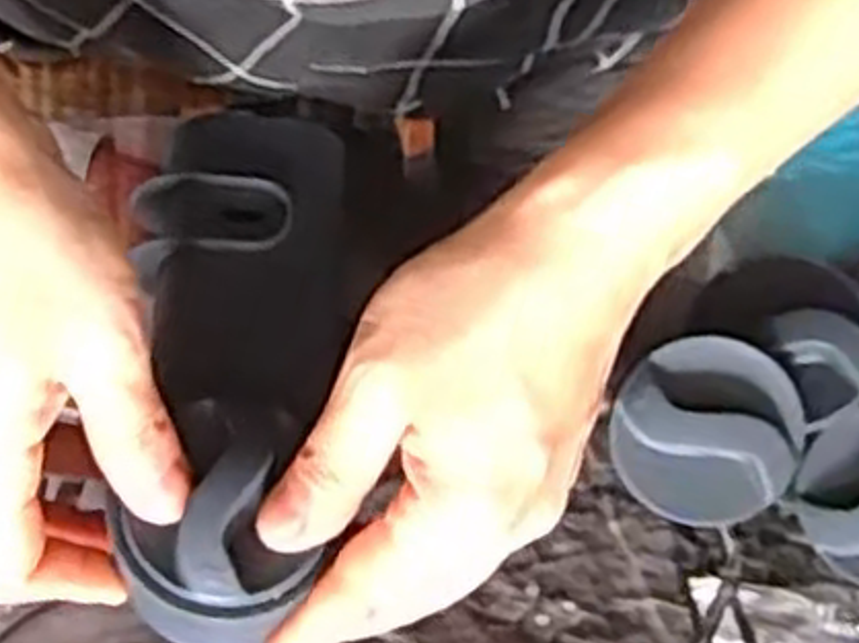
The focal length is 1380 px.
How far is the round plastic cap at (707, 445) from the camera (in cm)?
42.4
